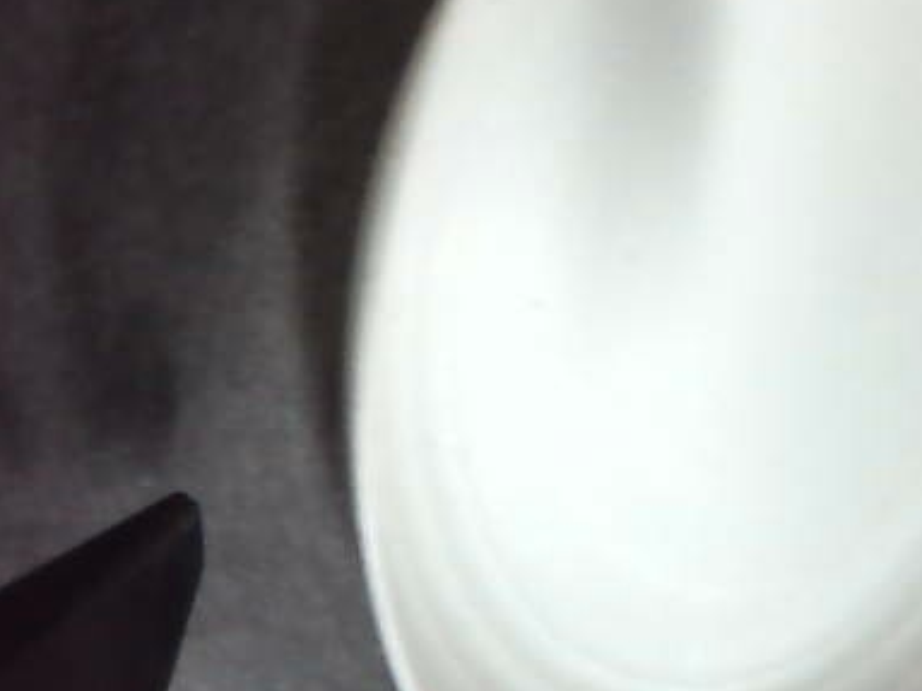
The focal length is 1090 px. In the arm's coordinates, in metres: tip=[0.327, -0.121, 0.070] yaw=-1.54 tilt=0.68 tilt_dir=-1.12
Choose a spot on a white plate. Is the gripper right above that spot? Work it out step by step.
White plate: at (785, 256)
Spot straight below the gripper: (445, 439)
Gap right in the image: about 0.070 m
Gap up in the image: about 0.022 m
Image right, in the arm's axes = (cos(yaw), sin(yaw)) = (cos(-1.54), sin(-1.54)) = (0.031, -1.000)
Image up, in the arm's axes = (-sin(yaw), cos(yaw)) = (1.000, 0.031)
Move = gap right * image right + gap up * image up = 0.070 * (0.031, -1.000) + 0.022 * (1.000, 0.031) = (0.024, -0.069) m
Target = tip + move = (0.327, -0.121) + (0.024, -0.069) = (0.351, -0.190) m
Distance to move = sqrt(0.024^2 + (-0.069)^2) = 0.073 m
Lined up (within 0.02 m)? 0.073 >= 0.02, so no
